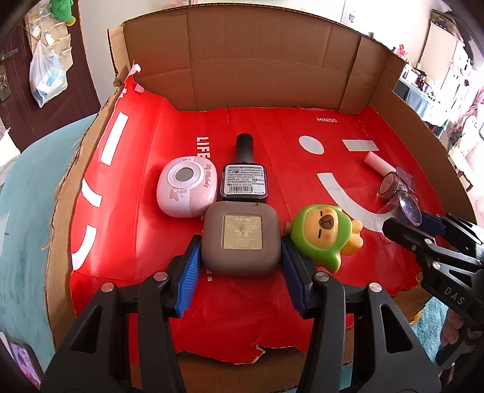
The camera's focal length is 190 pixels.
Query: Does the brown compact have a width above 7 cm? True or false?
Result: false
Query: How do I get the brown compact at pixel (x=241, y=236) to the location of the pink case at pixel (x=187, y=198)? Answer in camera directions: left/right, up/down, forward/back. (Unit: centimetres) Positive means left and down and forward.
Result: 4, -2, 1
